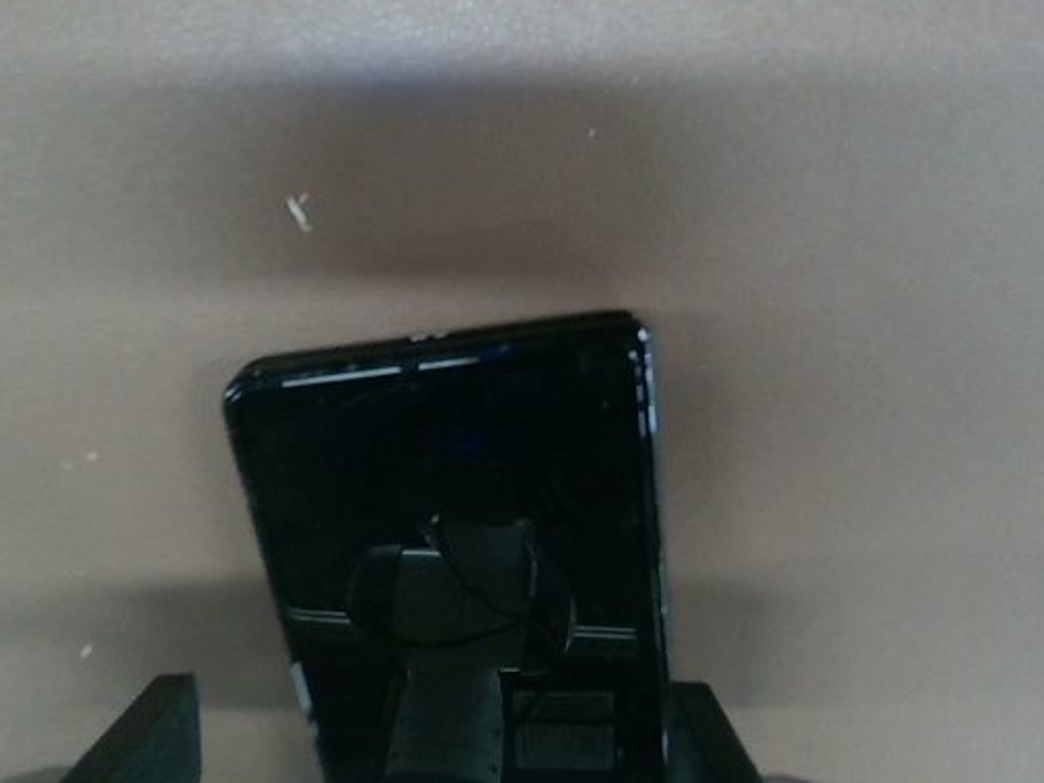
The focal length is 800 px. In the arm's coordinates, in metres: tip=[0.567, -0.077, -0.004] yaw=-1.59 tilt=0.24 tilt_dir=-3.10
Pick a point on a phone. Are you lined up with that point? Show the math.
Phone: pixel (458, 594)
Where the gripper would land: (440, 699)
Error right in the picture ≈ 0.004 m
Error up in the picture ≈ 0.032 m
Picture right, in the arm's axes = (cos(yaw), sin(yaw)) = (cos(-1.59), sin(-1.59)) = (-0.019, -1.000)
Picture up, in the arm's axes = (-sin(yaw), cos(yaw)) = (1.000, -0.019)
Move = error right * picture right + error up * picture up = 0.004 * (-0.019, -1.000) + 0.032 * (1.000, -0.019) = (0.032, -0.005) m
Target = tip + move = (0.567, -0.077) + (0.032, -0.005) = (0.599, -0.082) m
Distance to move = sqrt(0.032^2 + (-0.005)^2) = 0.032 m
Lined up (within 0.02 m)? 0.032 >= 0.02, so no
